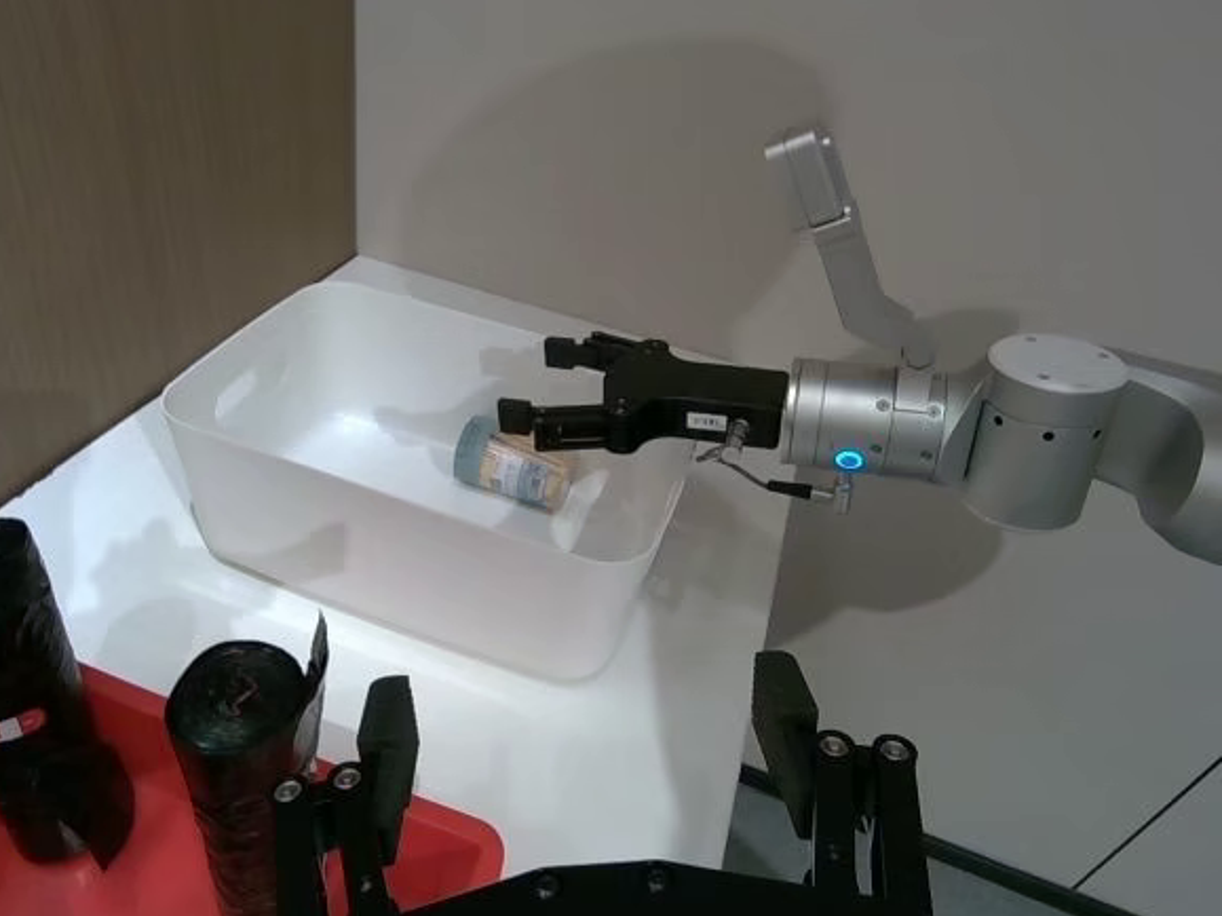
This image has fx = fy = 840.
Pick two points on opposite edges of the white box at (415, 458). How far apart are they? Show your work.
True size ≈ 21.9 cm
Opposite edges: (360, 614), (467, 316)
Apparent size = √((467 - 360)² + (614 - 316)²) = 317 px
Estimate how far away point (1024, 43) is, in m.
0.584
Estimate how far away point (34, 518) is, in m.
0.548
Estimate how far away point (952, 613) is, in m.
0.872
